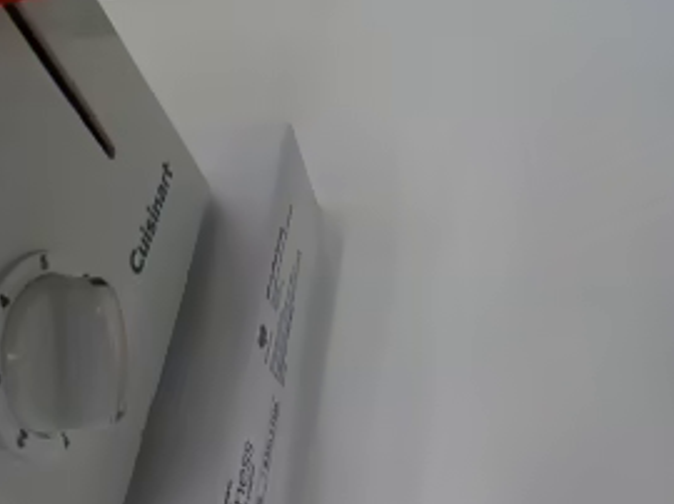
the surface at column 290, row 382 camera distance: 28.7 cm
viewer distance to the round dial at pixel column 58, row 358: 18.4 cm
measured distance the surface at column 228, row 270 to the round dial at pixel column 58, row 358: 9.1 cm
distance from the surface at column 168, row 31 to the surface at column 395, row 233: 22.6 cm
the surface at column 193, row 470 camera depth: 22.8 cm
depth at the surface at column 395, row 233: 33.6 cm
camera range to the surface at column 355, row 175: 36.3 cm
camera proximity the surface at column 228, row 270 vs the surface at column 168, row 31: The surface at column 228, row 270
